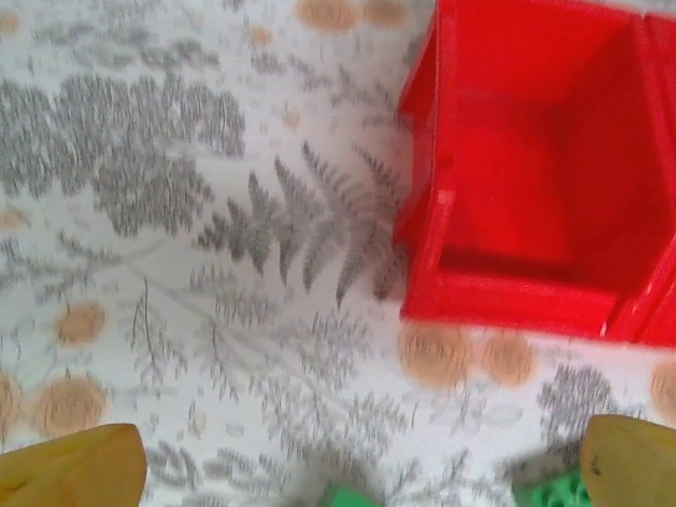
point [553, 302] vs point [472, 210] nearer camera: point [553, 302]
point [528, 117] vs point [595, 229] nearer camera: point [595, 229]
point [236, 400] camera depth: 0.229 m
